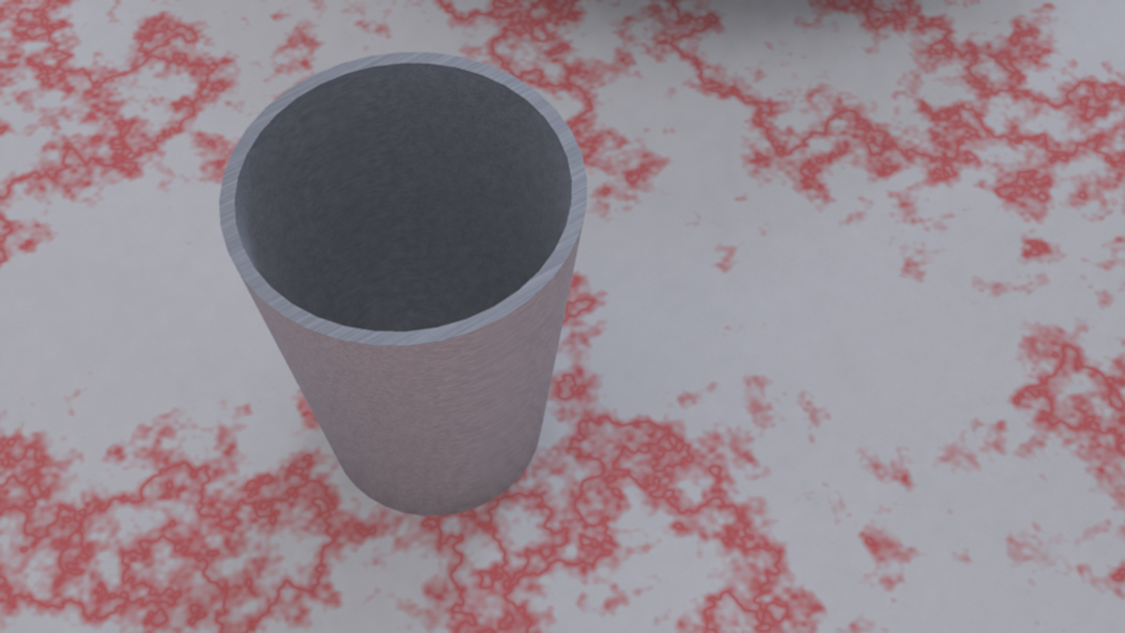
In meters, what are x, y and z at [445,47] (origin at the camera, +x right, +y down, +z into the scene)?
(-0.032, -0.075, 0.481)

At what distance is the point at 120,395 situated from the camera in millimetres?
420

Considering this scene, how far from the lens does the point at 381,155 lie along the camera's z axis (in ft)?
1.232

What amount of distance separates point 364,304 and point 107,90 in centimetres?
11.9

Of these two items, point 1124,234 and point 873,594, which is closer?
point 873,594

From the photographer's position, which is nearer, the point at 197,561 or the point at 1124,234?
the point at 197,561

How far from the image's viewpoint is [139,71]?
1.565ft

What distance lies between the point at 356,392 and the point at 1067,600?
168 mm

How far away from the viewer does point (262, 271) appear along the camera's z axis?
1.153 feet

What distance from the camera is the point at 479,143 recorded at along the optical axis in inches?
14.59

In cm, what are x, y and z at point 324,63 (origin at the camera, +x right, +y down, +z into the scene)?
(-6.6, -7.0, 47.8)

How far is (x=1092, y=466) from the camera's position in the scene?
407 mm

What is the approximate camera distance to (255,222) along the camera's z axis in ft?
1.153

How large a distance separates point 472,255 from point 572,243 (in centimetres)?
7.1

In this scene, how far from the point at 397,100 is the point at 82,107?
14.3cm

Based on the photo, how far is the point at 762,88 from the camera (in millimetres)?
472

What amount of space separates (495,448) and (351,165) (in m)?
0.069

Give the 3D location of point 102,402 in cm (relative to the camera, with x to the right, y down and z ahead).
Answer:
(-11.1, 2.1, 41.9)

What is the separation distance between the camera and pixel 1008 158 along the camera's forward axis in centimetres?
45.7
